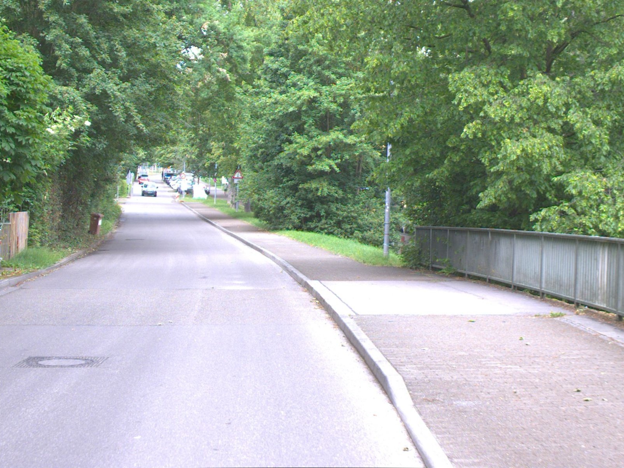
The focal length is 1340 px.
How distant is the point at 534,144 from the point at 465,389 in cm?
1159

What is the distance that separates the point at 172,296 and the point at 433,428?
1360cm

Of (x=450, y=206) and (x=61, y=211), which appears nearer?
(x=450, y=206)

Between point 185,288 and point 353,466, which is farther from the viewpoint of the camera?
point 185,288

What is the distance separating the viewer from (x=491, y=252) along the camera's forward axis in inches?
968

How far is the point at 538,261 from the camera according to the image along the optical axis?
20892mm

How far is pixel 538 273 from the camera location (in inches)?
821

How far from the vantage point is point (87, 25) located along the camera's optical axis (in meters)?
39.6

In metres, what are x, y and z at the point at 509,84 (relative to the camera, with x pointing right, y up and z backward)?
(3.39, 2.54, -22.89)

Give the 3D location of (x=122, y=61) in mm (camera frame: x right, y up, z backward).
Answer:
(-5652, 5119, -39726)

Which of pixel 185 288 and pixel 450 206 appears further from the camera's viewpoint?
pixel 450 206

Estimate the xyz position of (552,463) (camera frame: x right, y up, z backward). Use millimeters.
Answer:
(1386, -1318, -7730)

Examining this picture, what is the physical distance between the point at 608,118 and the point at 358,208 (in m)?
39.0

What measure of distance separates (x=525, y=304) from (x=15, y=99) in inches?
535

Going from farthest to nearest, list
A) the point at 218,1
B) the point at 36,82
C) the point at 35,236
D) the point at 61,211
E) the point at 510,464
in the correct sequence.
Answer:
the point at 218,1 → the point at 61,211 → the point at 35,236 → the point at 36,82 → the point at 510,464

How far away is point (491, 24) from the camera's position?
24.1m

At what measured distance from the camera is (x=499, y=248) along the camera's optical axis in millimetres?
23952

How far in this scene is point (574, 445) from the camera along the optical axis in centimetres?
827

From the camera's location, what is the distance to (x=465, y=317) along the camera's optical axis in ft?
54.5

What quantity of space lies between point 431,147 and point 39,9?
22.2 m

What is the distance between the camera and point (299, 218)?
205 ft

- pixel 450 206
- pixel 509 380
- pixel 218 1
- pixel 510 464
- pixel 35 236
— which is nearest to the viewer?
pixel 510 464

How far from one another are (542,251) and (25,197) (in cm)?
1792
